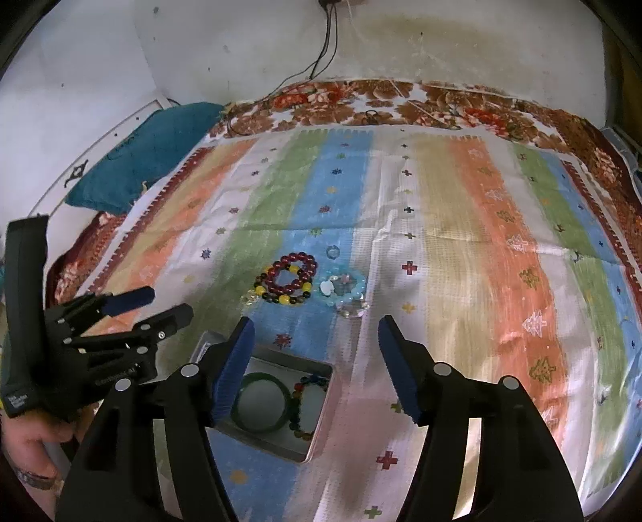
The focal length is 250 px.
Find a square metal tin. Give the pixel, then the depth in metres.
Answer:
(321,418), 0.167 metres

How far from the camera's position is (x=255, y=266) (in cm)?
36.5

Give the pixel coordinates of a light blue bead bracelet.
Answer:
(344, 289)

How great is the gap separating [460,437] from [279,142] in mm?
704

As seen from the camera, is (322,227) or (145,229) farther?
(145,229)

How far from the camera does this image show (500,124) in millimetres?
511

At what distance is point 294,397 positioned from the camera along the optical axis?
0.234 metres

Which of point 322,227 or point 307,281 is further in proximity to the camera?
point 322,227

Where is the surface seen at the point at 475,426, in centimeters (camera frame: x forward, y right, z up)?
(17.4, 16.0, -16.9)

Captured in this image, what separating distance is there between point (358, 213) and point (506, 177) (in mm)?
362

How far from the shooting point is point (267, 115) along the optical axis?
0.762 metres

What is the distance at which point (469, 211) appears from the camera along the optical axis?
0.352 meters

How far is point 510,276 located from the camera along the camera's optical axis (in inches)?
10.54

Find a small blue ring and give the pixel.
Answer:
(332,252)

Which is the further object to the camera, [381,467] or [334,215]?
[334,215]

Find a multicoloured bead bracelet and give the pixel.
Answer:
(304, 406)

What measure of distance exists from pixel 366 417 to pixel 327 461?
61 mm

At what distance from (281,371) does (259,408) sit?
5.1 centimetres

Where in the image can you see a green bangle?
(261, 401)

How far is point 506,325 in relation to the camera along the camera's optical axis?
0.233 meters

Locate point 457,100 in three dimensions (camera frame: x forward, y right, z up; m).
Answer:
(0.579, 0.442, 0.524)

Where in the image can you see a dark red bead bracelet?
(295, 272)

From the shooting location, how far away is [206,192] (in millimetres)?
530
